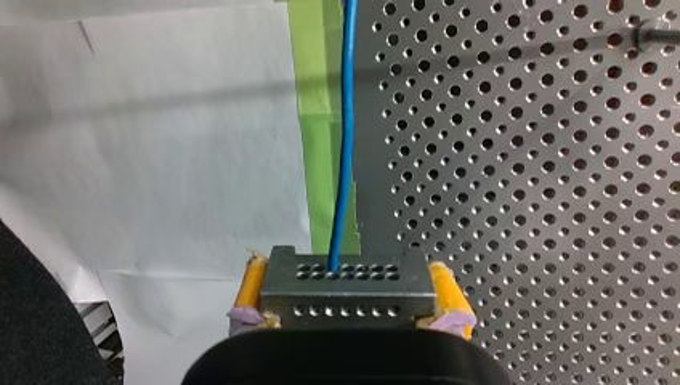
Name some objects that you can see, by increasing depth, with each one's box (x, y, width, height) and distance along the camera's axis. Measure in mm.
1. green tape strip: [287, 0, 72, 253], 355 mm
2. white paper sheet: [0, 3, 310, 382], 450 mm
3. black fabric: [0, 221, 107, 164], 496 mm

